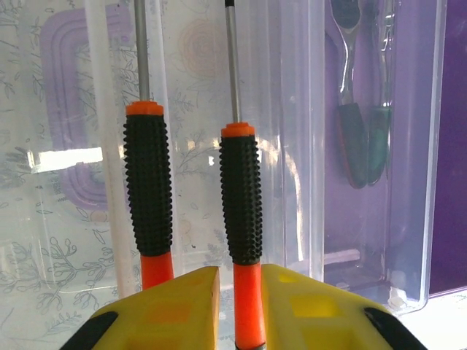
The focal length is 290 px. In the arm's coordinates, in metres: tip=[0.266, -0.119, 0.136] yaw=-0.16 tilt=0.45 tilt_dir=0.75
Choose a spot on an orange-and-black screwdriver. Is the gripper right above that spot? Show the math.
Orange-and-black screwdriver: at (240, 204)
Where the gripper would land: (241, 279)
Gap right in the image ≈ 0.000 m
Gap up in the image ≈ 0.025 m
Image right, in the arm's axes = (cos(yaw), sin(yaw)) = (cos(-0.16), sin(-0.16)) = (0.987, -0.159)
Image up, in the arm's axes = (-sin(yaw), cos(yaw)) = (0.159, 0.987)
Move = gap right · image right + gap up · image up = 0.000 · (0.987, -0.159) + 0.025 · (0.159, 0.987) = (0.004, 0.025) m
Target = tip + move = (0.266, -0.119) + (0.004, 0.025) = (0.270, -0.094) m
Length of the move = √(0.004² + 0.025²) = 0.025 m
Lined up (within 0.02 m)? 0.025 ≥ 0.02, so no
